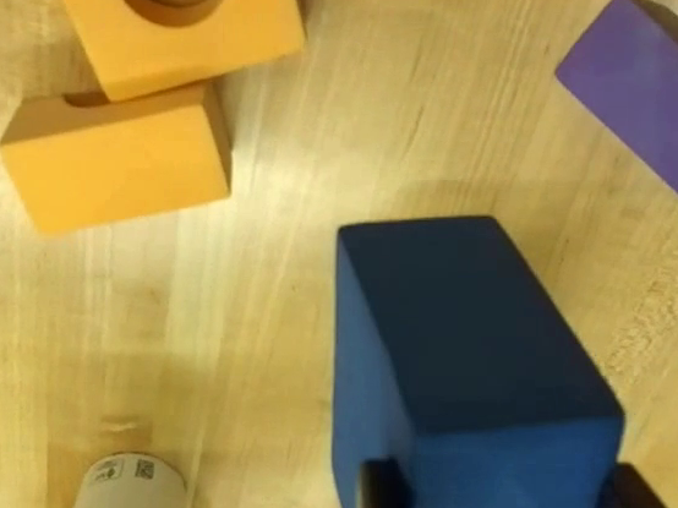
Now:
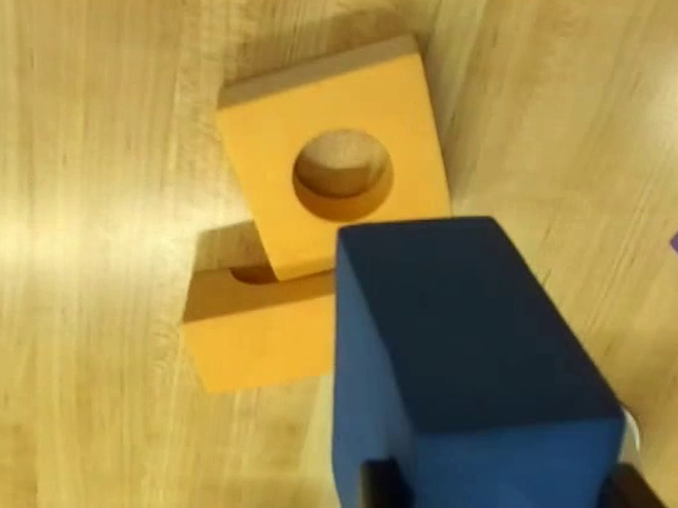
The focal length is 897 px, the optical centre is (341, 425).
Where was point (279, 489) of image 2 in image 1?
[147, 365]
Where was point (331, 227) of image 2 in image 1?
[164, 37]
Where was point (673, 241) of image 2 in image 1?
[558, 72]
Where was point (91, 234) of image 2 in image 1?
out of view
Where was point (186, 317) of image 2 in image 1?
[4, 141]
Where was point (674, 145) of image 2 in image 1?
out of view
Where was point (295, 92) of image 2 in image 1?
out of view
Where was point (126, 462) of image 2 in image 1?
out of view
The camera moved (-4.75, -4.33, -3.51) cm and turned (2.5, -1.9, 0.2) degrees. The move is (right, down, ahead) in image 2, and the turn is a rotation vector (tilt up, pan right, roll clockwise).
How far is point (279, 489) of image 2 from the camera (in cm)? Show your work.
Same point in image 1: (147, 365)
Lens distortion: small
Corrected for the turn = (147, 365) rotated by (-2.5, 1.9, -0.2) degrees = (178, 405)
Parallax in x = 178 − 279 = -101 px
Pixels from centre = 178 − 341 = -163 px
Depth = (focal length × move right − pixels from centre × move ahead) ÷ parallax = (897 × (-4.75) − (-163) × (-3.51)) ÷ (-101) = (-4260.75 − 572.13) ÷ (-101) = -4832.88 ÷ (-101) = 47.9 cm
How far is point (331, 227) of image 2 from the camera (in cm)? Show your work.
Same point in image 1: (164, 37)
Lens distortion: small
Corrected for the turn = (164, 37) rotated by (-2.5, 1.9, -0.2) degrees = (196, 85)
Parallax in y = 85 − 227 = -142 px
Pixels from centre = 85 − 425 = -340 px
Depth = (focal length × move down − pixels from centre × move ahead) ÷ parallax = (897 × (-4.33) − (-340) × (-3.51)) ÷ (-142) = (-3884.01 − 1193.4) ÷ (-142) = -5077.41 ÷ (-142) = 35.8 cm
